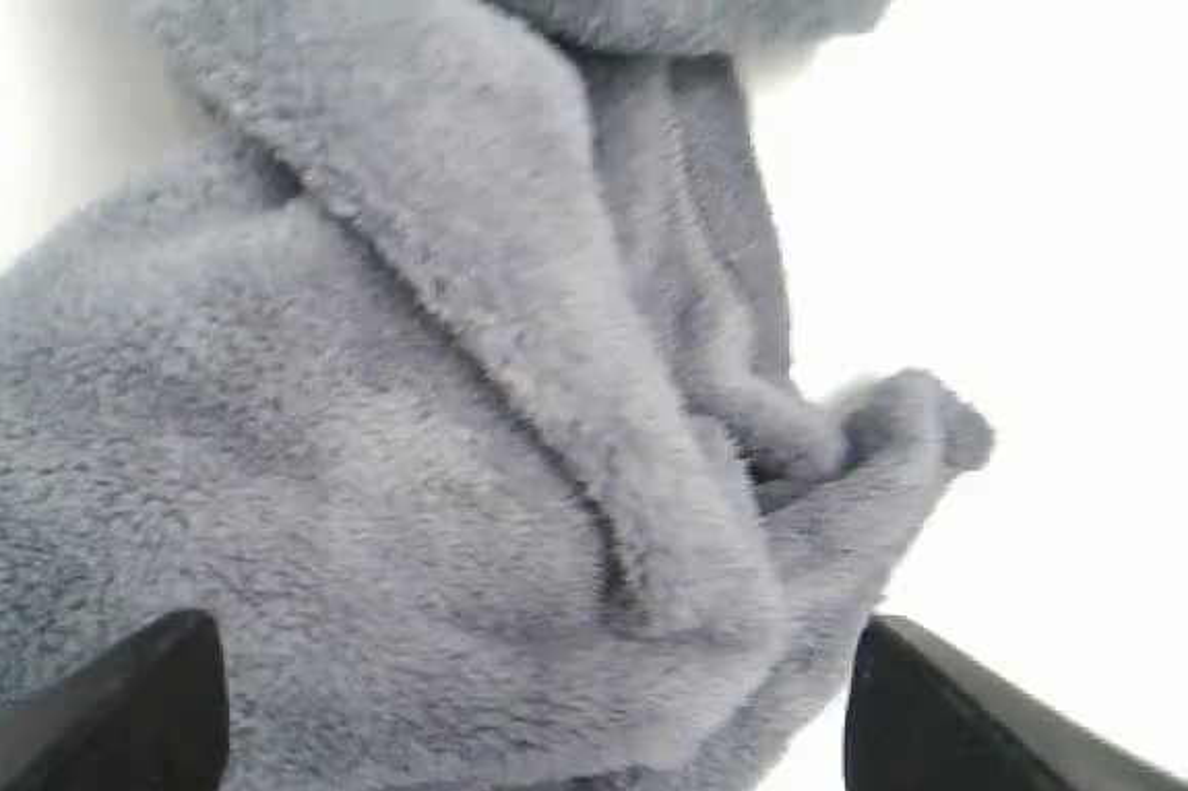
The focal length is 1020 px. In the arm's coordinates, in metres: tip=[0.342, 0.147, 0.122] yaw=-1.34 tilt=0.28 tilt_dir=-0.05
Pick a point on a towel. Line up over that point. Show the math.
Towel: pixel (405, 383)
Going straight down, the gripper lands at: (506, 632)
Error right in the image ~ -0.017 m
Error up in the image ~ 0.041 m
Image right, in the arm's axes = (cos(yaw), sin(yaw)) = (cos(-1.34), sin(-1.34)) = (0.229, -0.973)
Image up, in the arm's axes = (-sin(yaw), cos(yaw)) = (0.973, 0.229)
Move = error right * image right + error up * image up = -0.017 * (0.229, -0.973) + 0.041 * (0.973, 0.229) = (0.036, 0.026) m
Goal = tip + move = (0.342, 0.147) + (0.036, 0.026) = (0.378, 0.173) m
Length of the move = sqrt(0.036**2 + 0.026**2) = 0.044 m
Already lined up (within 0.02 m)? 0.044 >= 0.02, so no
